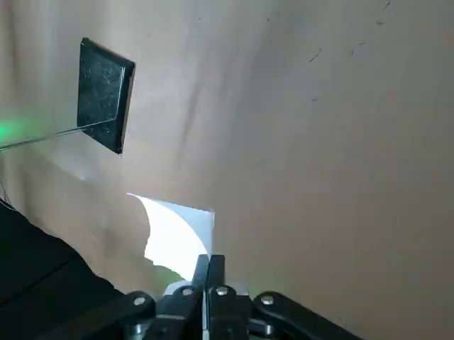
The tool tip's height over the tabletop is 32 cm.
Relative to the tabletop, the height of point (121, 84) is 2 cm.
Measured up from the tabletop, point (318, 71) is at 0 cm.
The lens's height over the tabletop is 43 cm.
